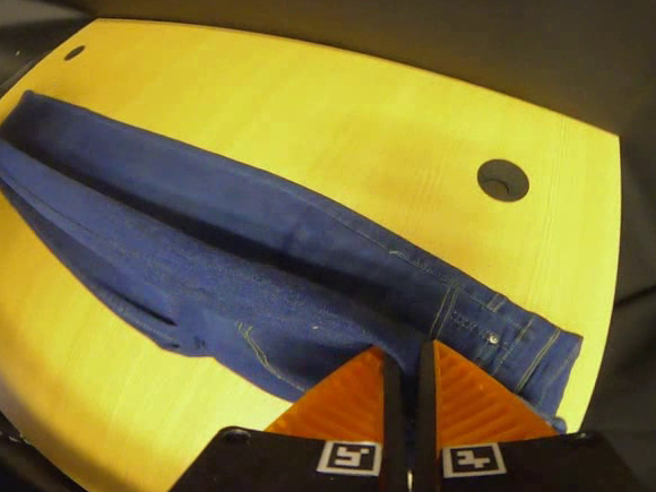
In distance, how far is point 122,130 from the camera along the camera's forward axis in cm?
38.9

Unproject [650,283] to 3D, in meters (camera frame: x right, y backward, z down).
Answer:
(0.535, -0.435, 0.101)

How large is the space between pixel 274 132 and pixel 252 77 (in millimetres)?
123

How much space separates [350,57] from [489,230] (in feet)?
1.058

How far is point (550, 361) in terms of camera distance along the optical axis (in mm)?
245

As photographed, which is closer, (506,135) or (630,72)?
(630,72)

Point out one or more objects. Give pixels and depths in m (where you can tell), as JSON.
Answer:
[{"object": "table", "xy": [307, 118], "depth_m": 0.390}, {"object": "jeans", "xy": [216, 253]}, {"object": "stitched waistband", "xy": [516, 338], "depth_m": 0.258}]

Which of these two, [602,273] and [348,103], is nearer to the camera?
[602,273]

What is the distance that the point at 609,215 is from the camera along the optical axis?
0.304 metres

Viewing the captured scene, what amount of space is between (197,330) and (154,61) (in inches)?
18.90

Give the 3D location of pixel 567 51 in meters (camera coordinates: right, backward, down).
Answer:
(0.239, -0.259, -0.223)

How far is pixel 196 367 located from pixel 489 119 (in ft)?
1.404

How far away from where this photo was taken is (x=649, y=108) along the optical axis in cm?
25.8

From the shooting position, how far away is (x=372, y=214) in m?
0.335

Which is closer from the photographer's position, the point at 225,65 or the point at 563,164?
the point at 563,164

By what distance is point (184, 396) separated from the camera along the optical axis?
0.916 feet

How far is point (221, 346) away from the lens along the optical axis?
26.0 cm

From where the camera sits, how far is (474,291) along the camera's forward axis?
0.280 meters
